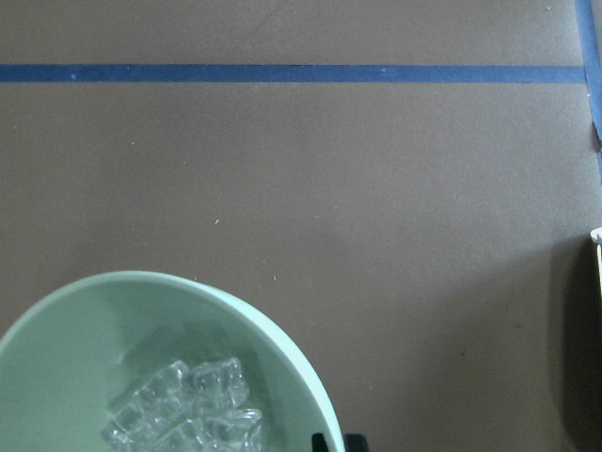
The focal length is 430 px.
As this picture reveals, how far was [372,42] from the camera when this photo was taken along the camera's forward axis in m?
0.243

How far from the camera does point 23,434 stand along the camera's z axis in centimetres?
18.6

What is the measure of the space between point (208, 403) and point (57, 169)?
0.138 m

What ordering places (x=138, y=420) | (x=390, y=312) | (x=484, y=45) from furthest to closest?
(x=484, y=45) → (x=390, y=312) → (x=138, y=420)

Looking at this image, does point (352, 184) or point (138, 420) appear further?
point (352, 184)

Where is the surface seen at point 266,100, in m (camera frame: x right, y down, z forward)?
(-0.019, -0.067, 0.234)

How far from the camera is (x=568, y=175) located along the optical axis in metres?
0.239

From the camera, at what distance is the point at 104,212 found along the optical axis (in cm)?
21.9

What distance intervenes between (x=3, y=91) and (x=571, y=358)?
32.4 cm

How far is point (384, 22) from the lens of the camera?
246 millimetres

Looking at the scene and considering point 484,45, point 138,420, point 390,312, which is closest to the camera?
point 138,420

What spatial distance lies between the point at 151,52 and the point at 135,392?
0.173 metres

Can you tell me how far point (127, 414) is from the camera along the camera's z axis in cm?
19.8

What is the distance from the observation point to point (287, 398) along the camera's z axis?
0.639ft

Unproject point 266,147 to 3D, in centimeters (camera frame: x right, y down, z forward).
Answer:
(-1.9, -4.1, 23.0)

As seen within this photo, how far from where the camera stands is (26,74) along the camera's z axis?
0.745 feet

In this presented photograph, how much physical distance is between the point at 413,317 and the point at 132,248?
14.5 cm

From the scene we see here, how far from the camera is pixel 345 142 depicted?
0.233m

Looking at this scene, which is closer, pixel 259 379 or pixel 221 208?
pixel 259 379

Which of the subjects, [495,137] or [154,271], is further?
[495,137]

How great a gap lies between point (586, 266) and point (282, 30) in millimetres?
208

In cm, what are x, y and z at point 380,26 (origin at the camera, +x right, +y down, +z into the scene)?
(4.4, -11.2, 24.5)

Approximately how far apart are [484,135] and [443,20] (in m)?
0.071
